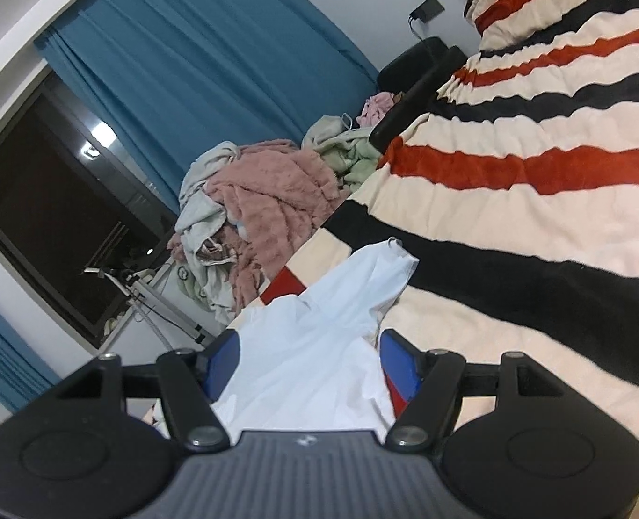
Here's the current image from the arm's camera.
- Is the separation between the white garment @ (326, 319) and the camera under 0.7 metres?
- Yes.
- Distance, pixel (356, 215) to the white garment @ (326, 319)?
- Approx. 0.28 metres.
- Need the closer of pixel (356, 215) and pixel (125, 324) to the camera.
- Pixel (356, 215).
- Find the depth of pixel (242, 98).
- Approx. 1.79 metres.
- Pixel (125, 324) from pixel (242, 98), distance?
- Approx. 1.46 metres.
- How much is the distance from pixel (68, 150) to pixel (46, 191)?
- Approx. 0.29 metres.
